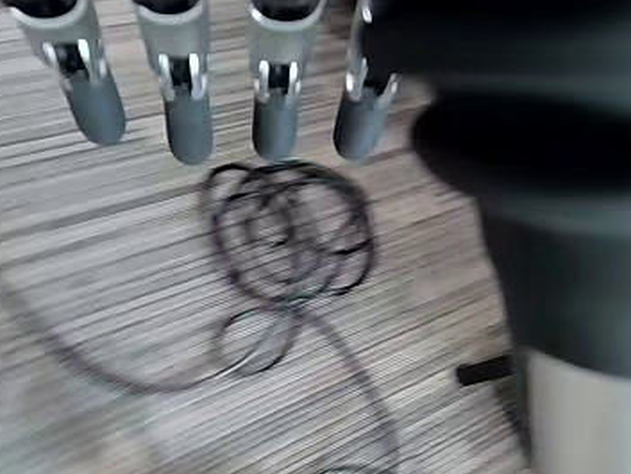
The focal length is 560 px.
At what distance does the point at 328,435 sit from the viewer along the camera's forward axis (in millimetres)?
629

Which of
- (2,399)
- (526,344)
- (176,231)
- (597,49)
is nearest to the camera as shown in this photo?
(597,49)

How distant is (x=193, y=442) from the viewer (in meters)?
0.553

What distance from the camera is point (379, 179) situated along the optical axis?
813 mm

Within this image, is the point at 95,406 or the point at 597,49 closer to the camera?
the point at 597,49

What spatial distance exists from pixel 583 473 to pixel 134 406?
20.37 inches

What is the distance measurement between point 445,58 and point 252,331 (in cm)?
58.6

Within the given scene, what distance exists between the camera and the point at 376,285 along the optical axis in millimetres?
744

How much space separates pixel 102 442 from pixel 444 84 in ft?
1.769

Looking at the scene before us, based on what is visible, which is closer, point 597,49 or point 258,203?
point 597,49

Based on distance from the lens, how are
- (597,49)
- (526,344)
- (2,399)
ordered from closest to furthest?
1. (597,49)
2. (526,344)
3. (2,399)

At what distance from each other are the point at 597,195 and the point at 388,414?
652 millimetres

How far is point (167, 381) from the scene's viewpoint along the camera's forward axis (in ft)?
1.854

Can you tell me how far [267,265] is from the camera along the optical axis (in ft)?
2.232

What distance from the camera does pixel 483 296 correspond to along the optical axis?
81.9 cm

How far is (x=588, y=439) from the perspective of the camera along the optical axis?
0.092m

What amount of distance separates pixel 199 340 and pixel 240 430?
11.0 cm

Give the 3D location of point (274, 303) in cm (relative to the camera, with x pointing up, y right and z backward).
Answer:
(-8.0, -5.1, -66.5)

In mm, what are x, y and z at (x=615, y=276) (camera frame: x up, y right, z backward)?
(-6, 38, -77)

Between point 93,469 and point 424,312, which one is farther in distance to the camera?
point 424,312

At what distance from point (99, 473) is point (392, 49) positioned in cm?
54.0

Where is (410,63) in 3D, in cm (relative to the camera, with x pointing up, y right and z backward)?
(2.1, 1.1, -7.6)

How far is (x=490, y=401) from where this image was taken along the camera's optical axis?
75.7 cm
